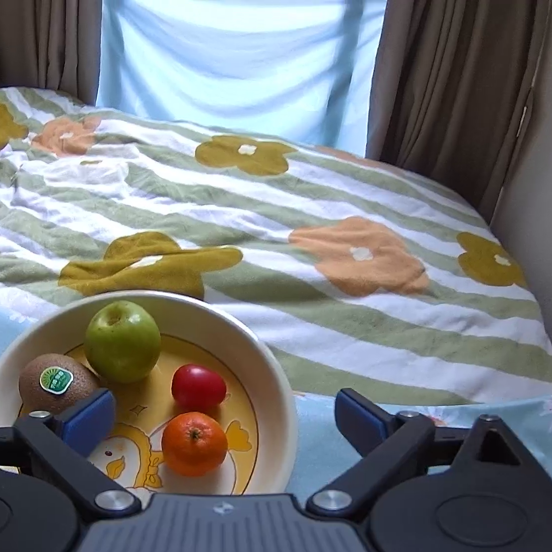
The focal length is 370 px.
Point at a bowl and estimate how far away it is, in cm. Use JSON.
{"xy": [281, 397], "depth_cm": 22.1}
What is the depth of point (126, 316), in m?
0.232
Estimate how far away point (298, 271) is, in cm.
61.4
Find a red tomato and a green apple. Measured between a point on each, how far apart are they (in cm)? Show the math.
Red tomato: at (197, 385), depth ≈ 22.8 cm
Green apple: at (122, 342), depth ≈ 22.4 cm
Gap across the image ≈ 5.4 cm
Depth gap = 22.8 − 22.4 = 0.4 cm
Distance = √(gap across the image² + depth gap²) = √(5.4² + 0.4²) = 5.4 cm
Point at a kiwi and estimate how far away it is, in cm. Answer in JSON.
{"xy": [57, 383], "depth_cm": 20.3}
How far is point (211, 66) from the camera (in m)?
1.222
